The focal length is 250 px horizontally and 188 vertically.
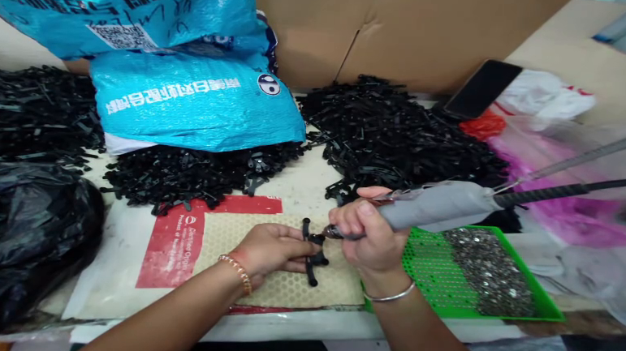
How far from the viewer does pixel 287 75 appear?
566 mm

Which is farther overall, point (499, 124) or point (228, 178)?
point (499, 124)

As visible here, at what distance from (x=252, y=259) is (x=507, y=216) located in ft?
1.538

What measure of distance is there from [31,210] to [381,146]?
54.9 cm

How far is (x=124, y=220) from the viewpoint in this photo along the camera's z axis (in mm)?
378

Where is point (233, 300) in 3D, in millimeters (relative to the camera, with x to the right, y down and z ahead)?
(-88, 174, 298)

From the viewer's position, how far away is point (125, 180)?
389 mm

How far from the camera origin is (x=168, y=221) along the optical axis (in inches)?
15.59

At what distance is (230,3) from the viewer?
10.49 inches

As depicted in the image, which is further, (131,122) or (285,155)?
(285,155)

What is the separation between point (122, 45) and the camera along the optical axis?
10.46 inches

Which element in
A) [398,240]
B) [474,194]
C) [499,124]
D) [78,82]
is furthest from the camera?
[499,124]

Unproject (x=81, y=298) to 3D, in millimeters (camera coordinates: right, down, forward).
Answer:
(-296, 211, 315)

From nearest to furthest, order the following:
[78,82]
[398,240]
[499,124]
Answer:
[398,240] < [78,82] < [499,124]

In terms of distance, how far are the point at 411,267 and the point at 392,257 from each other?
184 mm

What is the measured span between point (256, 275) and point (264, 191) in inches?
7.66

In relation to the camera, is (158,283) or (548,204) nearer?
(158,283)

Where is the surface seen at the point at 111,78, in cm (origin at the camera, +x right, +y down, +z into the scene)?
(-31.7, -20.0, 31.8)

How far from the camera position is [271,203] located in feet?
1.534

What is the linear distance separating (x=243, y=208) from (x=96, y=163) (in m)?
0.302

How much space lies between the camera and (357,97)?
0.575 m

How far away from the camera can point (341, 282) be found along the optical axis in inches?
16.03

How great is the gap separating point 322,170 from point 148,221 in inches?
13.37
